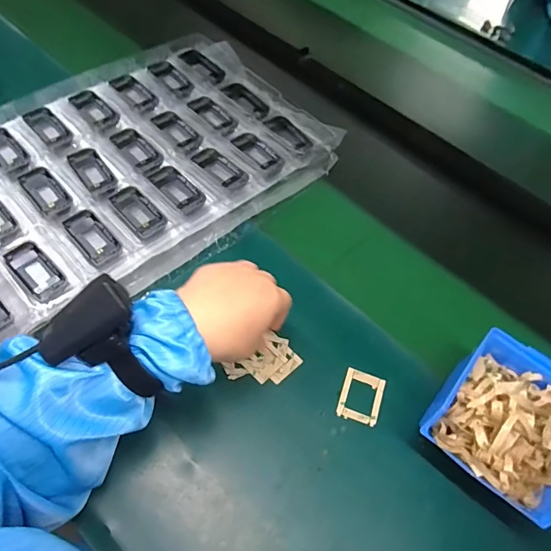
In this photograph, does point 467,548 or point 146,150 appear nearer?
point 467,548

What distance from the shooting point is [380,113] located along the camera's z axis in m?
0.808

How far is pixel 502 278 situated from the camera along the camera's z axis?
2.556 feet

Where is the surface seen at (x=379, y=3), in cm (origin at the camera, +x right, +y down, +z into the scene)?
(20.9, -56.8, 102.2)

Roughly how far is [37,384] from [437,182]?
0.744 metres

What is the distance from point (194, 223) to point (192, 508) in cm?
30.0

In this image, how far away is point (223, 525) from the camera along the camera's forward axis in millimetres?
348

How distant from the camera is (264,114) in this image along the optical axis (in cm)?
61.3

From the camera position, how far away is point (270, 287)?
1.247ft

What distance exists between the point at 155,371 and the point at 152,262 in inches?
7.39

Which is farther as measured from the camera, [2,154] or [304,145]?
[304,145]

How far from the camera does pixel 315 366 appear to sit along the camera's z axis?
17.82 inches

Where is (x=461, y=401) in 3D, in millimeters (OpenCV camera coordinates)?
(166, 118, 400)

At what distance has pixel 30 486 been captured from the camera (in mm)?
295

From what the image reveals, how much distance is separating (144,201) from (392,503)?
40.3 centimetres

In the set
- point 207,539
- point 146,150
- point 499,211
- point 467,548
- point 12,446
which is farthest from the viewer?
point 499,211

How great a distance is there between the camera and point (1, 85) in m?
0.603

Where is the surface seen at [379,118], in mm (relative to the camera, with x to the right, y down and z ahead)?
(174, -266, 813)

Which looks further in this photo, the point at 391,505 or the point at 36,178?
the point at 36,178

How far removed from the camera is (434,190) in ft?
2.738

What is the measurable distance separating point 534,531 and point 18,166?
0.654 m

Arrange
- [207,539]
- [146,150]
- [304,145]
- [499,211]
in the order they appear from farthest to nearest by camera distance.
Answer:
[499,211] > [304,145] > [146,150] > [207,539]
